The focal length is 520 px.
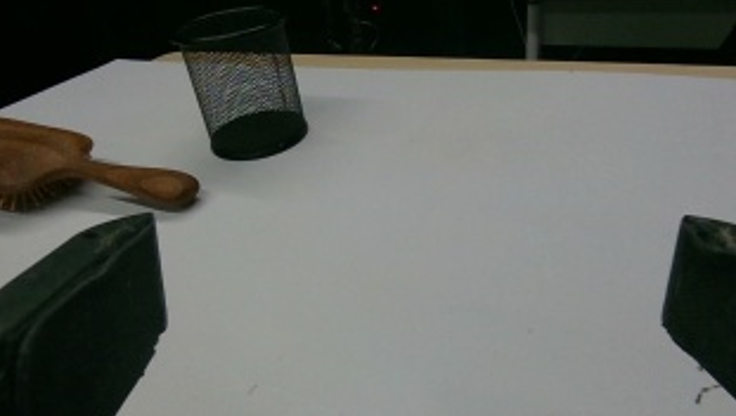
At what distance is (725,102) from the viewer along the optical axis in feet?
1.25

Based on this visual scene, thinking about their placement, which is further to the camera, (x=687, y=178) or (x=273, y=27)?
(x=273, y=27)

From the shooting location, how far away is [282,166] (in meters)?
0.39

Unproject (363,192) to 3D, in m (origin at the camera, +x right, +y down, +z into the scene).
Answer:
(-0.003, -0.010, 0.342)

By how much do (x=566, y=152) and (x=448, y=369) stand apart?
19.9 cm

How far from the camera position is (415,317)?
0.806 ft

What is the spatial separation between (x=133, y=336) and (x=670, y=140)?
14.38 inches

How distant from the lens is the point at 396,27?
5.632ft

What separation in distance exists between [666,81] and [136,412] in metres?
0.44

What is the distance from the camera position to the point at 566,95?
0.42m

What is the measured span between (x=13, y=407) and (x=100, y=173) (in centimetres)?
34.3

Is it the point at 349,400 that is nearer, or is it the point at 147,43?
the point at 349,400

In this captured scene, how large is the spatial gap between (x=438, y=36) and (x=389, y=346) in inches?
63.97

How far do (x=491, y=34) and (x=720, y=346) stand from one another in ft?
5.70

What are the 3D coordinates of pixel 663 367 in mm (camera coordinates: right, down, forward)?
(118, 64, 206)

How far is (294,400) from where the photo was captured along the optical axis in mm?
216

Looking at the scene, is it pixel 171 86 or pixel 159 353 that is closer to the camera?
pixel 159 353

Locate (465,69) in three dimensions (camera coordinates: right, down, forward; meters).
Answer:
(0.104, -0.149, 0.550)

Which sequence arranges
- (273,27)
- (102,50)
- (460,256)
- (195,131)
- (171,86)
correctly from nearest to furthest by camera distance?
(460,256) → (273,27) → (195,131) → (171,86) → (102,50)

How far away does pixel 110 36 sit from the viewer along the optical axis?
144.4cm

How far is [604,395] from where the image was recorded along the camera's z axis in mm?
199

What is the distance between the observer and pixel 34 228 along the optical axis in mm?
359

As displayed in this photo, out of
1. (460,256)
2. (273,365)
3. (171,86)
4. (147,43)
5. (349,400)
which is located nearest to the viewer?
(349,400)
